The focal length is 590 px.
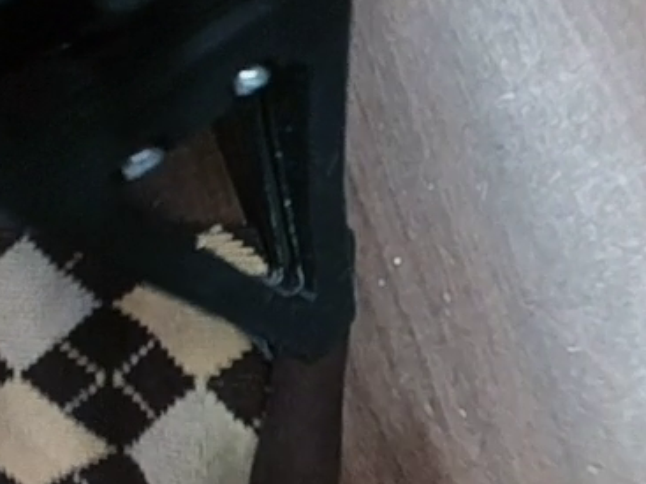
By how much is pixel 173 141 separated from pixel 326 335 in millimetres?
60

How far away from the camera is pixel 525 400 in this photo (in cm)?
13.4

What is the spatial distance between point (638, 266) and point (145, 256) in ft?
0.371

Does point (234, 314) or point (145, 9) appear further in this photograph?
point (234, 314)

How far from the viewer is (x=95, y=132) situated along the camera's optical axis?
0.075m

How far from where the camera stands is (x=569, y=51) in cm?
13.9

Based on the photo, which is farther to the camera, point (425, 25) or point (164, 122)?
point (425, 25)

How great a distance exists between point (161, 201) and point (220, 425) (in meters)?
0.059

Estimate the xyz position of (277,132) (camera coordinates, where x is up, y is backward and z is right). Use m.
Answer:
(0.020, -0.110, -0.009)

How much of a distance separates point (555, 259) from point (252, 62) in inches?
3.48

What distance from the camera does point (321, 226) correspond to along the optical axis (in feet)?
0.376

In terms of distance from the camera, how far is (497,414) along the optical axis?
0.441 feet

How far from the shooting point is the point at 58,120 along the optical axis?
7.1 cm

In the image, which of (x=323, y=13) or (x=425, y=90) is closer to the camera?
(x=323, y=13)

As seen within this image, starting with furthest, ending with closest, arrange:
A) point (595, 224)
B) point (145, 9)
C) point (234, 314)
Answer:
point (595, 224), point (234, 314), point (145, 9)

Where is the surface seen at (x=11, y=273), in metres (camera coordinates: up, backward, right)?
(-0.009, -0.155, -0.090)

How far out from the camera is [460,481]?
0.442 feet

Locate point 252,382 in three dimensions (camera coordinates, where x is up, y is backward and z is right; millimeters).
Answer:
(-34, -140, -17)

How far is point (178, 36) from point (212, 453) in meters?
0.102

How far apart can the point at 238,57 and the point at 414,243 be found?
0.072 metres

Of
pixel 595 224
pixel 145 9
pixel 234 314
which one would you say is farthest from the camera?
pixel 595 224

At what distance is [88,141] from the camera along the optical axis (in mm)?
75

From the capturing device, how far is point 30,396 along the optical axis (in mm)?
150
